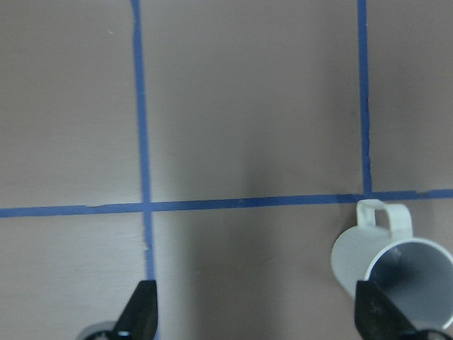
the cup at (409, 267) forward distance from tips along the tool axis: 17 cm
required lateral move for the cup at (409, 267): Right
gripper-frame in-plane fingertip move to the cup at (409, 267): Right: 17 cm; down: 6 cm
